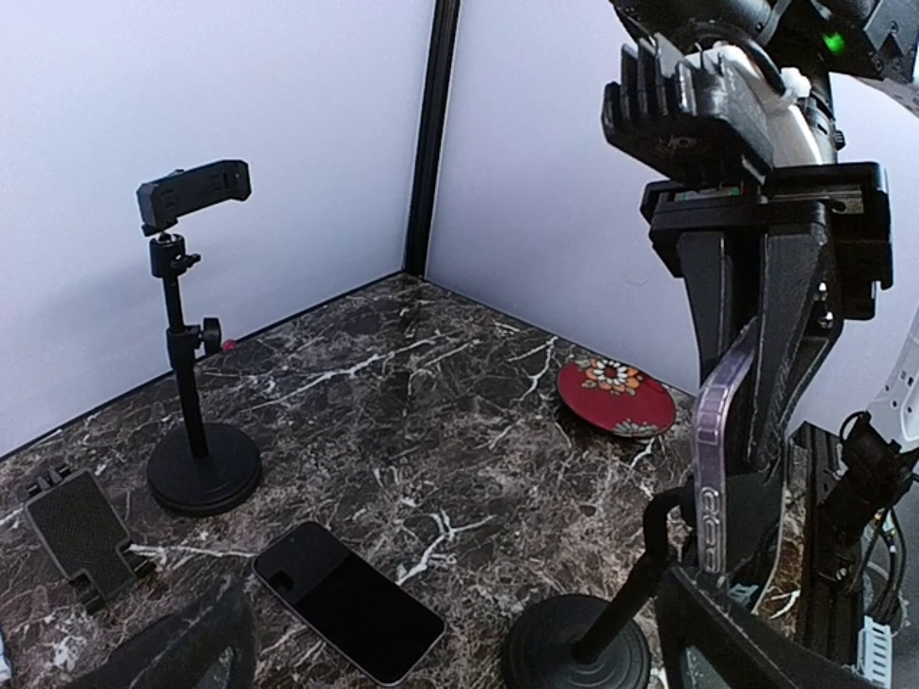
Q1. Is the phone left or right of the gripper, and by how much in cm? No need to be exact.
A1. Left by 7 cm.

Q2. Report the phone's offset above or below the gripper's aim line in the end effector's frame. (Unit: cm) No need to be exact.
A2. Down by 22 cm.

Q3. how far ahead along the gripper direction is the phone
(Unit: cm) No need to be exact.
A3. 15 cm.

